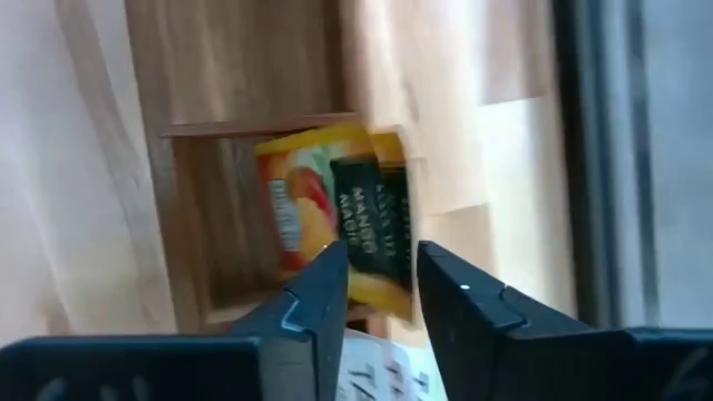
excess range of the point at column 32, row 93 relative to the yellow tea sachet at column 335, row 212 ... 0.8 inches
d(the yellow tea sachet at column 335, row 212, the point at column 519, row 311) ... 3.0 inches
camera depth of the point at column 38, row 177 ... 6.0 inches
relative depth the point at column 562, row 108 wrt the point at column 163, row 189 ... 1.8 inches
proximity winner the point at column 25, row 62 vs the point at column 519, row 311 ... the point at column 519, row 311
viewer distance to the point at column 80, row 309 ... 6.4 inches
